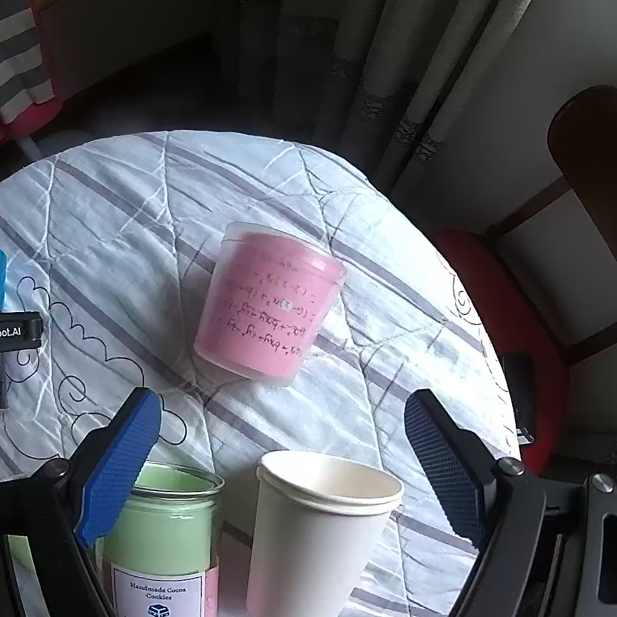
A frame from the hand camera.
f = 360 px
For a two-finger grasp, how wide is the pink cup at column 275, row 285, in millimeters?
Something like 57 millimeters.
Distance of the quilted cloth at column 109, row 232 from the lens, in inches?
Depth: 8.9 inches.
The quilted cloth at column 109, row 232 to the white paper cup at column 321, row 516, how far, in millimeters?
roughly 212 millimeters
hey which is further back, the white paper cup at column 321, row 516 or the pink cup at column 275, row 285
The more distant is the pink cup.
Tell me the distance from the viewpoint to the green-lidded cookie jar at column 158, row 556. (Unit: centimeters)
Estimated at 12.5 centimeters.
